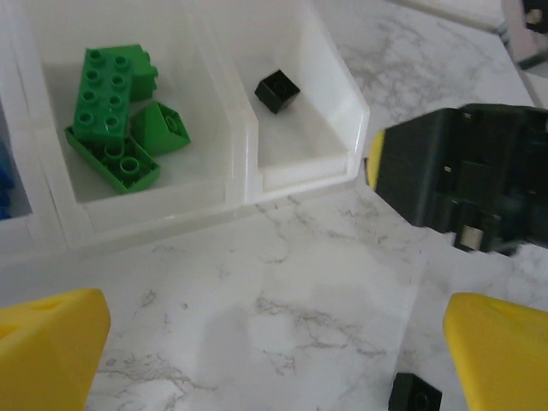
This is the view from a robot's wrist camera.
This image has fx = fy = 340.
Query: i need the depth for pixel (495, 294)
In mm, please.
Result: 368 mm
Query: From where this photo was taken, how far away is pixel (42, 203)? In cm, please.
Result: 18.5 cm
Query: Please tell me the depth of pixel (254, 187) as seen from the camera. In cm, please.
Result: 25.6 cm
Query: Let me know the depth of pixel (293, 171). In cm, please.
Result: 27.3 cm
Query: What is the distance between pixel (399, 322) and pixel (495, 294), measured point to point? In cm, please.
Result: 14.3 cm
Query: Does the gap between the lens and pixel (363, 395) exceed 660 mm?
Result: No
